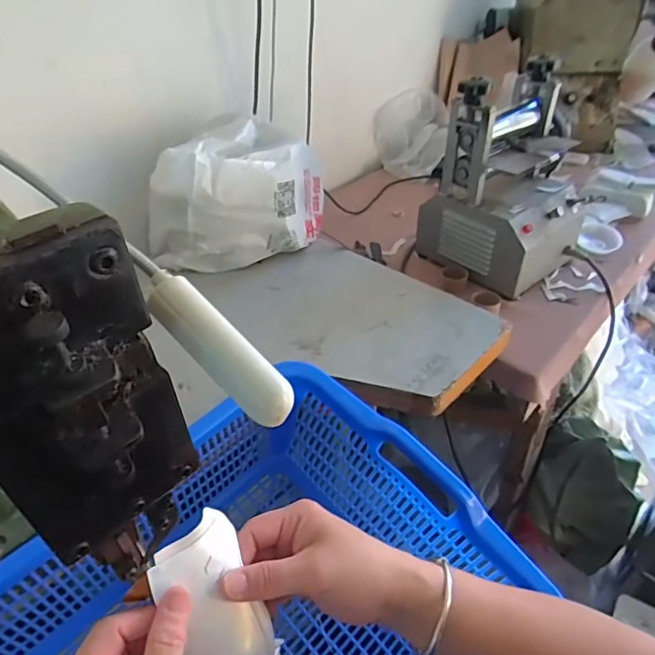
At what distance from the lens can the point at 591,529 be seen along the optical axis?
95.6 centimetres

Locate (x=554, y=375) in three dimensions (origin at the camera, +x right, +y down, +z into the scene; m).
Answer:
(0.315, 0.066, 0.691)

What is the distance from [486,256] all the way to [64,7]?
0.663m

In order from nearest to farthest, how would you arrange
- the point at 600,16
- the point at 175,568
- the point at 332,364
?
1. the point at 175,568
2. the point at 332,364
3. the point at 600,16

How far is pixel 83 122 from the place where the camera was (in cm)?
68.6

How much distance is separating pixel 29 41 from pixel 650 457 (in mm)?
1567

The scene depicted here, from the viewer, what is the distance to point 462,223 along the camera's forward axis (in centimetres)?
78.6

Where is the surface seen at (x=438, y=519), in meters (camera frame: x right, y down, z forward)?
(0.119, 0.207, 0.532)

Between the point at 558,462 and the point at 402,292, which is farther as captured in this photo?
the point at 558,462

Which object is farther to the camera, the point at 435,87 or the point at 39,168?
the point at 435,87

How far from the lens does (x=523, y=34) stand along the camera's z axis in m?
1.168

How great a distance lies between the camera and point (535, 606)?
333mm

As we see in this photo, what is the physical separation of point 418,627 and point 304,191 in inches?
25.06

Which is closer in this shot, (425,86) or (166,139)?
(166,139)

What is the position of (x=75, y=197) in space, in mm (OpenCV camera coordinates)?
(-370, -192, 720)

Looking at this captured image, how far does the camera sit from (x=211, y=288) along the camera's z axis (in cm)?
72.3

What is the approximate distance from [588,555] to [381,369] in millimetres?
743

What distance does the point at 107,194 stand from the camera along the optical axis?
75.0cm

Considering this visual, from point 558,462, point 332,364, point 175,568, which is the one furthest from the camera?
point 558,462

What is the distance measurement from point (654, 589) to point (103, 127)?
1112 millimetres

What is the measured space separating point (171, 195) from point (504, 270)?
1.652 ft

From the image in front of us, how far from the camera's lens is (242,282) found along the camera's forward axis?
750 mm

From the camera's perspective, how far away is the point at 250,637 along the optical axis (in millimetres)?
303
